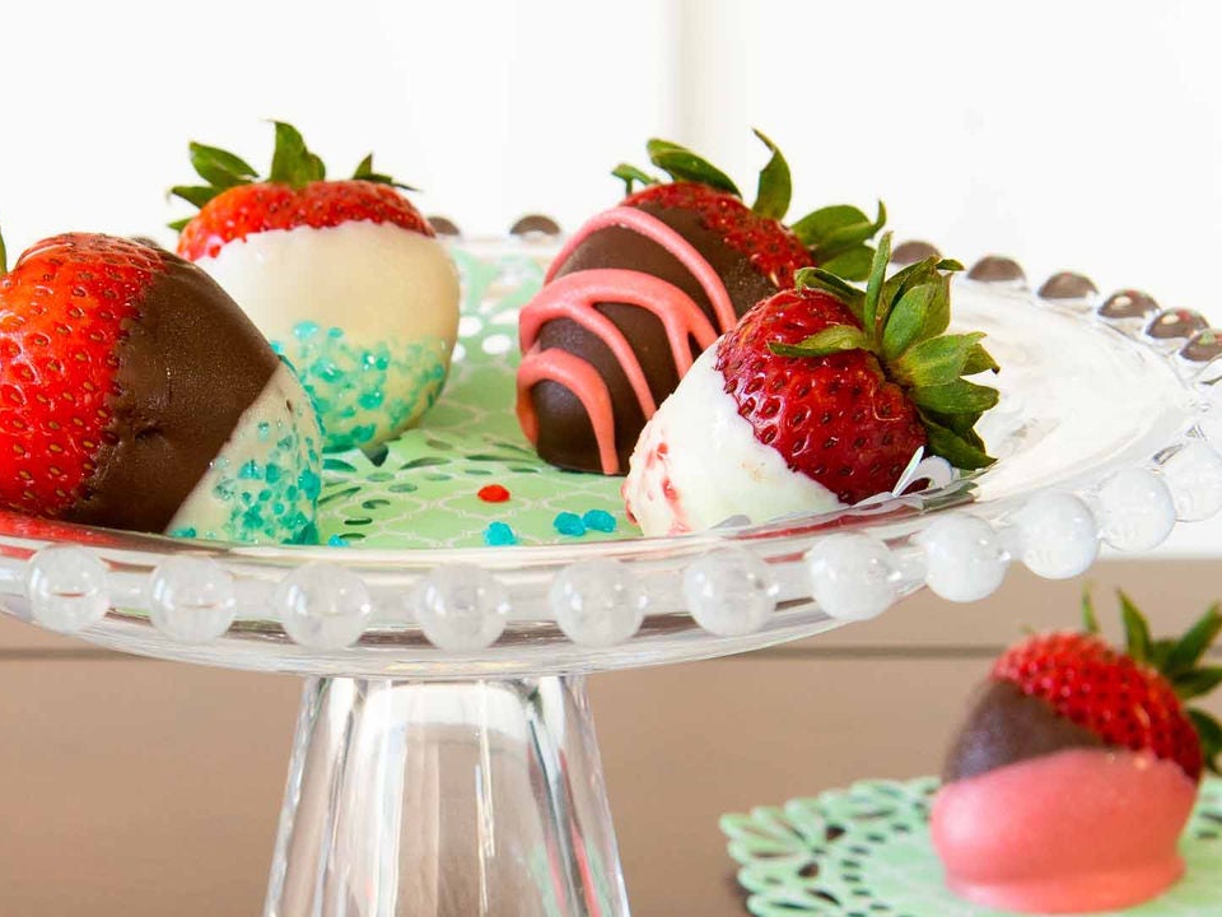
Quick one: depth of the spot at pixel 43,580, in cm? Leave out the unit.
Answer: 33.5
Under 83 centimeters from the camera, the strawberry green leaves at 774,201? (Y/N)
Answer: Y.
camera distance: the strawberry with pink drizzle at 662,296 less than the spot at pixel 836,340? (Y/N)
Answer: N.
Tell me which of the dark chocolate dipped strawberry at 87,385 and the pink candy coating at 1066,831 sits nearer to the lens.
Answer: dark chocolate dipped strawberry
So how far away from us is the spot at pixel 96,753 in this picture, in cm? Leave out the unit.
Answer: 51.0
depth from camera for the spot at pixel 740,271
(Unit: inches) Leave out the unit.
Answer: 17.5
